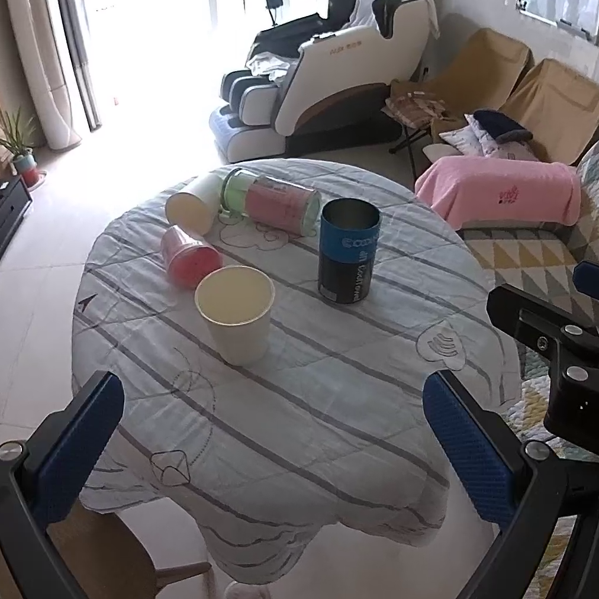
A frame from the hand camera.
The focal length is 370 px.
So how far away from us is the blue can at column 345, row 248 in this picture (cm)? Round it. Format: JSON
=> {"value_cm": 36}
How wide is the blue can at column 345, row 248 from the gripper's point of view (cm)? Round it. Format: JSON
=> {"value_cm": 6}
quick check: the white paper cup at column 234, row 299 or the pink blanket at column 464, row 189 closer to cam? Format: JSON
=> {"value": "white paper cup"}
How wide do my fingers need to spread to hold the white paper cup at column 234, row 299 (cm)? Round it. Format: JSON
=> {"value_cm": 7}
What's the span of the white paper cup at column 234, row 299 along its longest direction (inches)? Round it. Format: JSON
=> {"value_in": 4}
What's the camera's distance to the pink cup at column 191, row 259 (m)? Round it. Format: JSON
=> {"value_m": 0.42}
